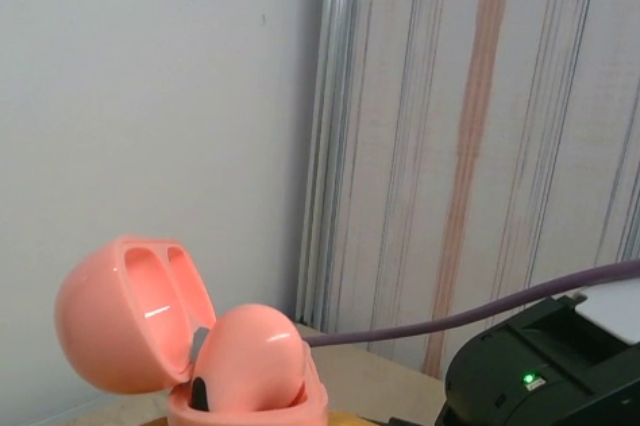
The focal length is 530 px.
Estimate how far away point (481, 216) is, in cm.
78.9
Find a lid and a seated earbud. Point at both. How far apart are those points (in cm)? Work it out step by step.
Lid: at (132, 305), depth ≈ 6.2 cm
Seated earbud: at (250, 368), depth ≈ 6.7 cm
Gap across the image ≈ 1.6 cm
Depth gap = 6.7 - 6.2 = 0.5 cm
Distance = √(gap across the image² + depth gap²) = √(1.6² + 0.5²) = 1.7 cm
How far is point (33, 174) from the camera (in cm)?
65.0
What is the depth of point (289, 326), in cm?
7.1
